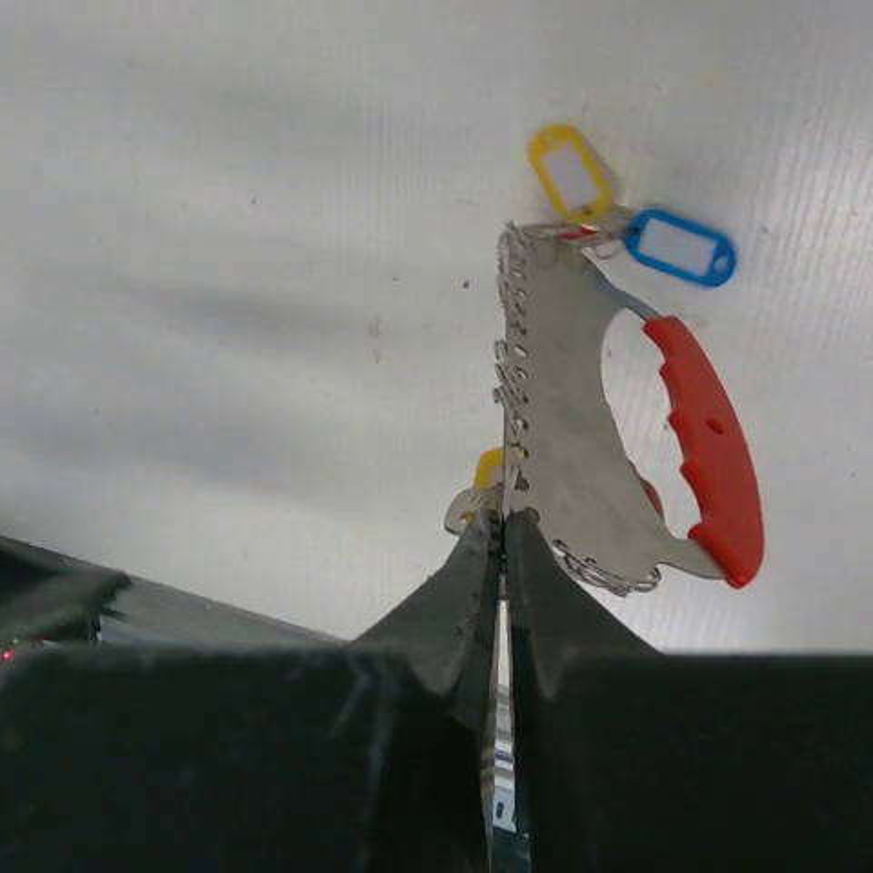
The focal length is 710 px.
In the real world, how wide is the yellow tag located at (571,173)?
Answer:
Somewhere near 2.4 cm.
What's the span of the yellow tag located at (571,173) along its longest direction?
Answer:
Estimated 4.2 cm.
